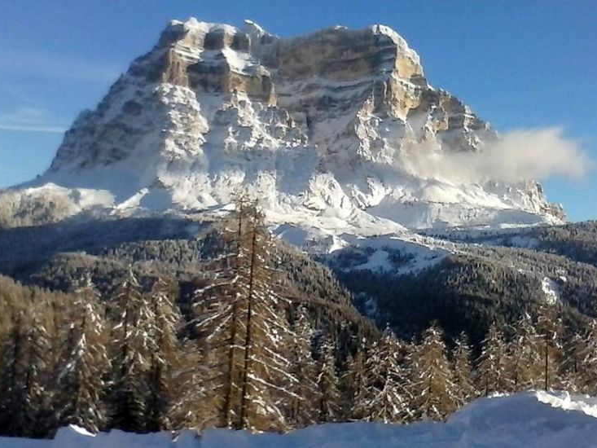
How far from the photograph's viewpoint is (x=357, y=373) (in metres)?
46.3

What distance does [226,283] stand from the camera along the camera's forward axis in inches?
732

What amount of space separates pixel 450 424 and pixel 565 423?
1.98 m

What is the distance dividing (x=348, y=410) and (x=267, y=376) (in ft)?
87.9

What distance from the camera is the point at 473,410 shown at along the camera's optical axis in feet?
42.5

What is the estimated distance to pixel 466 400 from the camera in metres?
37.8

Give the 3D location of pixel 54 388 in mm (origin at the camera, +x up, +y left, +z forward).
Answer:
(-7985, 11823, 33412)

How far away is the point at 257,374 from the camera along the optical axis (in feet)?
61.5

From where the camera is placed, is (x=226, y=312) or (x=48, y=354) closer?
(x=226, y=312)

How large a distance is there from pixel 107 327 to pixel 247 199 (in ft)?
83.3

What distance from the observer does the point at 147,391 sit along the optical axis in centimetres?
3136

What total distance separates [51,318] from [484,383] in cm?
3536

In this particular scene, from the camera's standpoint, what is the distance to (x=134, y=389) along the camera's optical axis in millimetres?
29663

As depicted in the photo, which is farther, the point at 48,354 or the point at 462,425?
the point at 48,354

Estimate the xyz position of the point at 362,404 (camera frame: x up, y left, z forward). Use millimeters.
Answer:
(-9416, -3358, 35762)

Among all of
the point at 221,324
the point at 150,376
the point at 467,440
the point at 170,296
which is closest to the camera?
the point at 467,440

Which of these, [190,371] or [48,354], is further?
[48,354]

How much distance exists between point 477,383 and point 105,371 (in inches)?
836

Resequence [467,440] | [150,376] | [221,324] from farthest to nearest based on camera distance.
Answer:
[150,376], [221,324], [467,440]

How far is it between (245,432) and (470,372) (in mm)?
36719

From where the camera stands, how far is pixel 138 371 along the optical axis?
99.5 ft

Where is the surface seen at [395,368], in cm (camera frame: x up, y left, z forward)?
(-734, -492, 3474)

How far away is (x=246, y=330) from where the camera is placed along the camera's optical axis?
1854 cm
